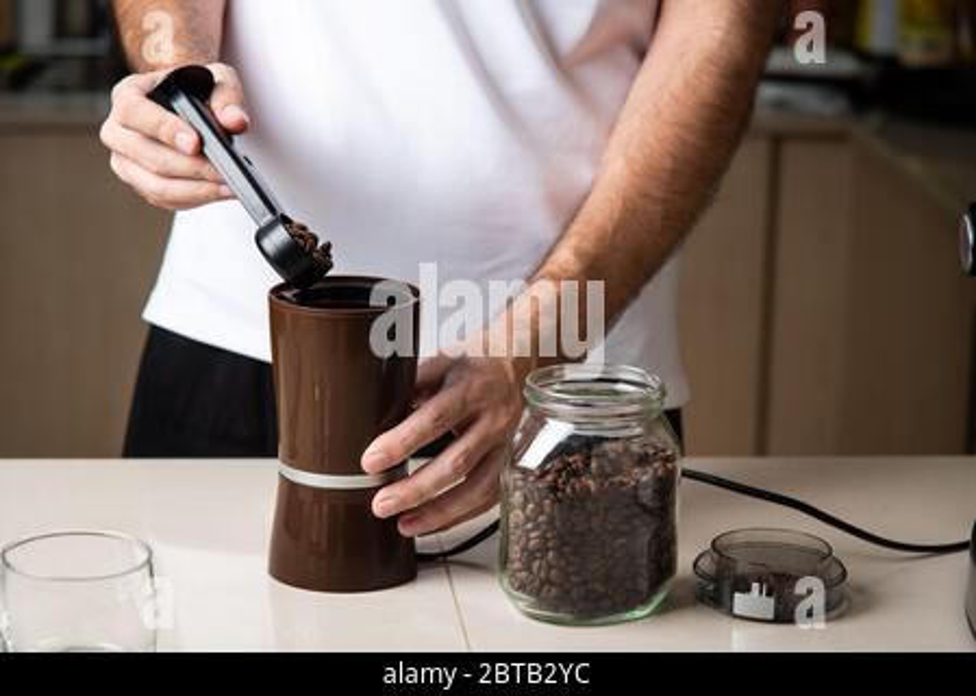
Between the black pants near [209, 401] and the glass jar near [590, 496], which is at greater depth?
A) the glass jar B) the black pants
B
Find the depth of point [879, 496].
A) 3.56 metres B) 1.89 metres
B
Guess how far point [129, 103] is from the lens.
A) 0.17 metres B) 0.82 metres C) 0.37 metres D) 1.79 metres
D
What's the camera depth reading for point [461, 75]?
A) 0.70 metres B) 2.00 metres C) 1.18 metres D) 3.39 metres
B
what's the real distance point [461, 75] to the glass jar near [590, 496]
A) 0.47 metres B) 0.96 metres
A
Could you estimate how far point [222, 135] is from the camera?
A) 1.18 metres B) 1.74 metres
B
